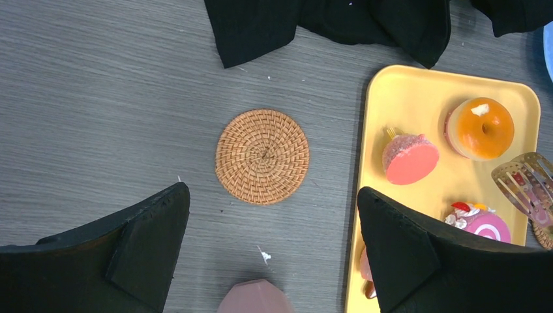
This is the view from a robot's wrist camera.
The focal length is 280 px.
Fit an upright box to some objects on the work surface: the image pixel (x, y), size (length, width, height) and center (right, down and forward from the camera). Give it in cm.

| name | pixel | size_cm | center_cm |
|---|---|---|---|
| pink plastic object | [407, 159] | [5.2, 5.0, 4.9] | [13.0, 0.5, 29.3] |

